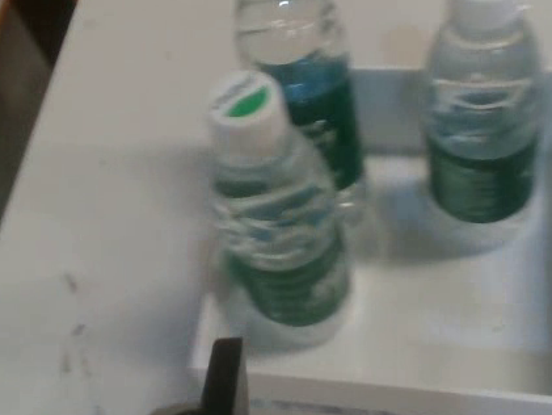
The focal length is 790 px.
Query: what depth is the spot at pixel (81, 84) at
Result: Approx. 612 mm
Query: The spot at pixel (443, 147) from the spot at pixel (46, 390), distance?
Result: Approx. 269 mm
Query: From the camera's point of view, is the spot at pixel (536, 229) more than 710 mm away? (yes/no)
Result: No
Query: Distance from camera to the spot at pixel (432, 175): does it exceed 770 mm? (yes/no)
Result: No
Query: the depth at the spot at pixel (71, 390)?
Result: Approx. 467 mm
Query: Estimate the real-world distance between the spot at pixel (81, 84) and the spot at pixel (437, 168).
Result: Approx. 309 mm
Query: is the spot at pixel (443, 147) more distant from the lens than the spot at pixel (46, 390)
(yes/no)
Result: No
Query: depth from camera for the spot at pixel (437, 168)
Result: Approx. 426 mm
